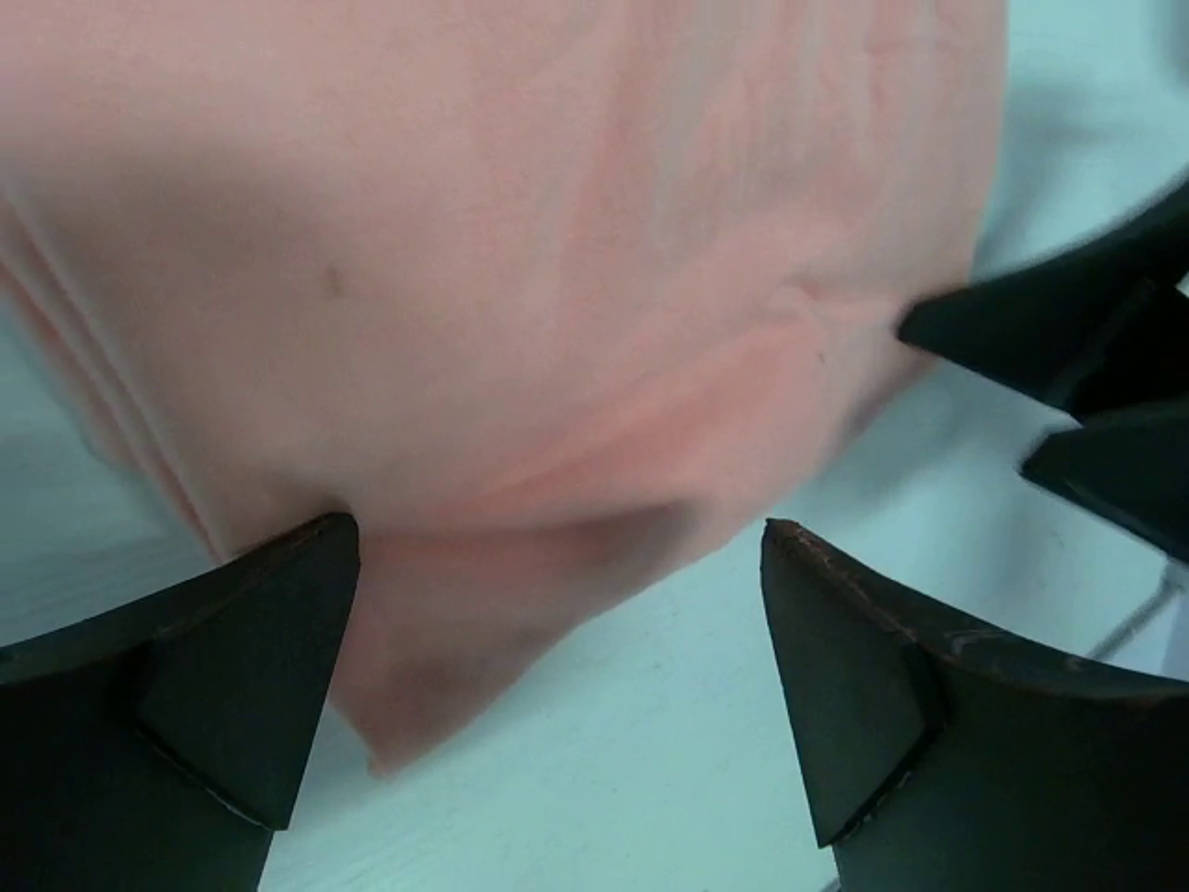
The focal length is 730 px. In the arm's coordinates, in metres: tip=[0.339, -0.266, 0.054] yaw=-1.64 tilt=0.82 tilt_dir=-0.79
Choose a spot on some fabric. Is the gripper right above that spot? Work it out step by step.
Fabric: pixel (530, 287)
Spot straight below the gripper: (496, 499)
Error right in the picture ≈ 0.008 m
Error up in the picture ≈ 0.048 m
Picture right, in the arm's axes = (cos(yaw), sin(yaw)) = (cos(-1.64), sin(-1.64)) = (-0.069, -0.998)
Picture up, in the arm's axes = (-sin(yaw), cos(yaw)) = (0.998, -0.069)
Move = error right × picture right + error up × picture up = 0.008 × (-0.069, -0.998) + 0.048 × (0.998, -0.069) = (0.047, -0.011) m
New position = tip + move = (0.339, -0.266) + (0.047, -0.011) = (0.386, -0.277) m
Length of the move = √(0.047² + (-0.011)²) = 0.048 m
Lined up (within 0.02 m)? 0.048 ≥ 0.02, so no
